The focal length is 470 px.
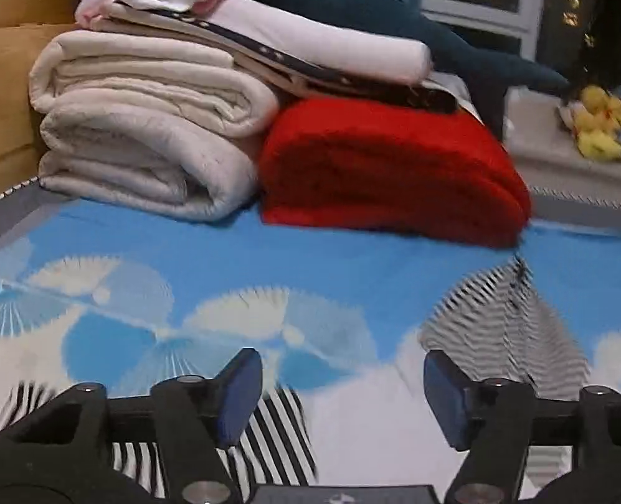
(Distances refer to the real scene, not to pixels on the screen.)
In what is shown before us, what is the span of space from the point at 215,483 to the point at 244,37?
38.41 inches

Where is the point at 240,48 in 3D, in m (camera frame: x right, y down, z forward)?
(-0.151, -0.423, 0.897)

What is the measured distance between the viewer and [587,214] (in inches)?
46.57

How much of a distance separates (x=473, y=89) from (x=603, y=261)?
0.51 meters

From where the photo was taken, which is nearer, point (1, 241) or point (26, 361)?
point (26, 361)

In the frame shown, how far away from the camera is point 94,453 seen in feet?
0.23

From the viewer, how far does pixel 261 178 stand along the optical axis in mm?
921

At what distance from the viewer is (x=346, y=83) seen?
92.2 centimetres

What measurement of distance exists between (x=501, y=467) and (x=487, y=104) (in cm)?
109.1

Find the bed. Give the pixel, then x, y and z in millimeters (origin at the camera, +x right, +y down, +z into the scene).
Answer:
(390, 267), at (142, 28, 814)

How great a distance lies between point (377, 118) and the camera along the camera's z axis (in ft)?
2.86

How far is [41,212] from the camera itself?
0.89 m

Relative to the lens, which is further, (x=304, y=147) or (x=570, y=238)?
(x=570, y=238)

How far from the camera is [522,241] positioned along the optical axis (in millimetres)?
979

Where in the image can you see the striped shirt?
(509, 330)

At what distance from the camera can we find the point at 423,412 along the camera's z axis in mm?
490

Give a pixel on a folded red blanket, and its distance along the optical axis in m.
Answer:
(390, 168), 0.867 m

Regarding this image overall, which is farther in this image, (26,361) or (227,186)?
(227,186)

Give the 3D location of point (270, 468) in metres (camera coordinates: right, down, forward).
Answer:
(-0.041, 0.208, 0.411)

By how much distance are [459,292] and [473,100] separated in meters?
0.56
